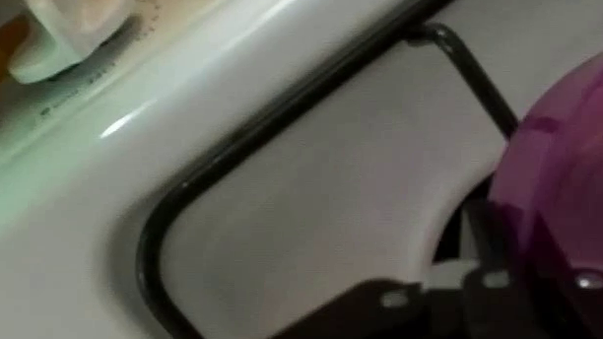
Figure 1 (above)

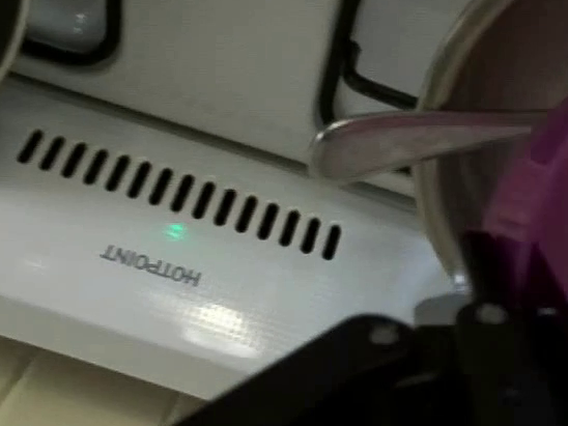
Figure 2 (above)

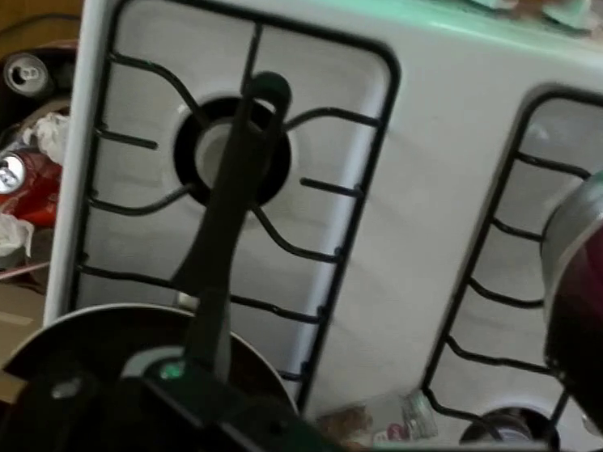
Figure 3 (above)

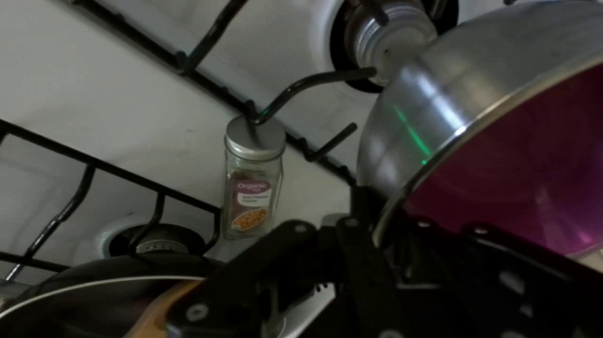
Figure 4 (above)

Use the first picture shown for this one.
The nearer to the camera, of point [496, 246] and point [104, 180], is point [496, 246].
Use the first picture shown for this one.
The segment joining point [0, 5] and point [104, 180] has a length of 14.6cm.
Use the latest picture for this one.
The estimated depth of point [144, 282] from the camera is 34.6cm.
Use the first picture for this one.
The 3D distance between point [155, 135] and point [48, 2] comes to 6.7cm.
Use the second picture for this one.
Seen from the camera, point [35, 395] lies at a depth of 41.6cm.
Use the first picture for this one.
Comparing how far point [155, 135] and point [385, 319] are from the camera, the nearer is point [385, 319].
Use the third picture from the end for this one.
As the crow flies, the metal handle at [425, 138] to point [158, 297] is 20.2cm.
